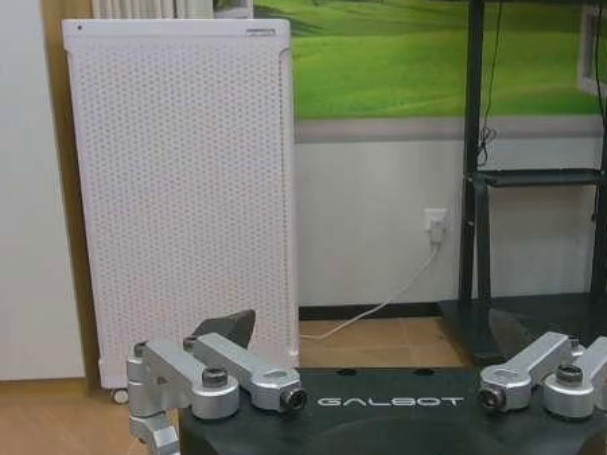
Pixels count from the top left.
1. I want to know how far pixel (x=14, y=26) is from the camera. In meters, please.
1.330 meters.
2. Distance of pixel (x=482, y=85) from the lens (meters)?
About 1.818 meters from the camera.
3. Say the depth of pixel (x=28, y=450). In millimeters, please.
The camera is 1395 millimeters from pixel (x=28, y=450).
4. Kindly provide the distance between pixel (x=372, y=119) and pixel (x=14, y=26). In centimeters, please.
approx 109.9 centimeters
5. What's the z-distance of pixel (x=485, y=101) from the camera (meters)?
The depth is 1.835 meters.
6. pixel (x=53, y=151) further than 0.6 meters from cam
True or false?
True
